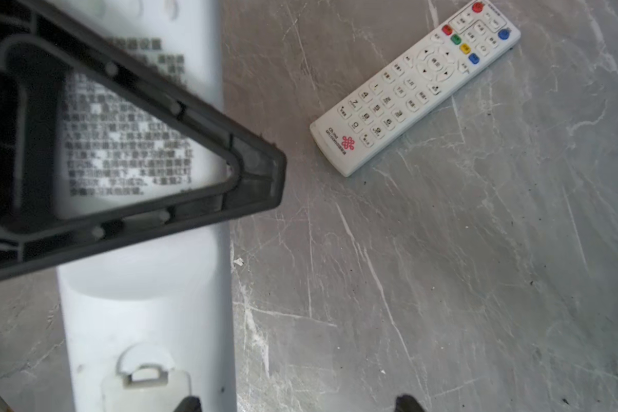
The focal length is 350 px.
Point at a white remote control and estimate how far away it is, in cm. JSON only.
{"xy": [447, 57], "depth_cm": 27.6}
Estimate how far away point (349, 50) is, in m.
0.308
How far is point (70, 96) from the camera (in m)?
0.088
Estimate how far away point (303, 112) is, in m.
0.301
